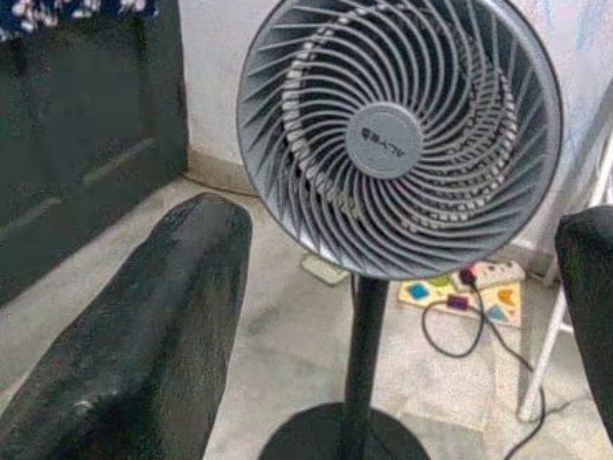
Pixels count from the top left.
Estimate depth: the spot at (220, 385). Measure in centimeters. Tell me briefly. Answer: Somewhere near 8.8 cm.
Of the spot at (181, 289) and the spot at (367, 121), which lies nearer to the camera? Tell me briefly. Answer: The spot at (181, 289) is nearer the lens.
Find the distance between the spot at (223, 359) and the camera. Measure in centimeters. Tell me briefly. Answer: Somewhere near 9.0 cm.
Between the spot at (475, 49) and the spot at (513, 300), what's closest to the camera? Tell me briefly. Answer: The spot at (475, 49) is closer.
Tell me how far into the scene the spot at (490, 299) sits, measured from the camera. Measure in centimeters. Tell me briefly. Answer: It's about 116.4 cm away.
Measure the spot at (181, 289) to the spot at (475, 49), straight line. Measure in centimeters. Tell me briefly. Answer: Roughly 37.0 cm.
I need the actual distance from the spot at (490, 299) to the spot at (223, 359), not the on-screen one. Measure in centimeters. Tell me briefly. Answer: roughly 115.7 cm
